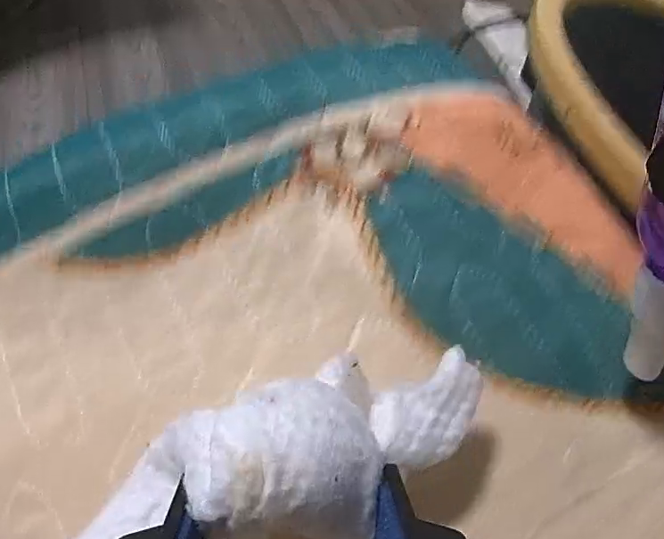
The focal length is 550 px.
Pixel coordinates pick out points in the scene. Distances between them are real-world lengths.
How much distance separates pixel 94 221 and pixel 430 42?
17.1 cm

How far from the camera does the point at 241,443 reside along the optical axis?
0.319 ft

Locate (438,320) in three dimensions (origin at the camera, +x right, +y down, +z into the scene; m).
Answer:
(0.032, 0.015, 0.164)

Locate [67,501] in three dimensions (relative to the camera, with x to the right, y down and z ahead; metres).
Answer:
(-0.073, 0.063, 0.129)

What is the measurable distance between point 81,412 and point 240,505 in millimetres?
74

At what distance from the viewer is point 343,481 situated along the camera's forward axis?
10.2cm

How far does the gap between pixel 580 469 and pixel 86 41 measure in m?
0.693

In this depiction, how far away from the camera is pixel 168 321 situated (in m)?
0.157

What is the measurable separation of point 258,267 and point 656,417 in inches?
5.44

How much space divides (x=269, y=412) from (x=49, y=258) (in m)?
0.100

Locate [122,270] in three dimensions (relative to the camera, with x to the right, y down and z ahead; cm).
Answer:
(-6.4, -0.1, 16.1)

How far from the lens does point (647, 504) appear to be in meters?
0.139

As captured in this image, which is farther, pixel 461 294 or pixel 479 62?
pixel 479 62

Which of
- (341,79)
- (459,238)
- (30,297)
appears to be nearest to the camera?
(30,297)

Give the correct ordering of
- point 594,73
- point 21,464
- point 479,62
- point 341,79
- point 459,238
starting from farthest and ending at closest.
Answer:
point 479,62, point 594,73, point 341,79, point 459,238, point 21,464

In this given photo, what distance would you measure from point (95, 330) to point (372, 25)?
0.628m

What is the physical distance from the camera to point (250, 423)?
0.101 meters

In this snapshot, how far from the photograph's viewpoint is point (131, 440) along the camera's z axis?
0.141 m

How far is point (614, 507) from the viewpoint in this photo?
5.46 inches

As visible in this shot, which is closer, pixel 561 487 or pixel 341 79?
pixel 561 487

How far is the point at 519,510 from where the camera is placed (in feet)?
0.455

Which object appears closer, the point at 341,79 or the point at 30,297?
the point at 30,297

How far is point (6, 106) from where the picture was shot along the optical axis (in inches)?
20.95
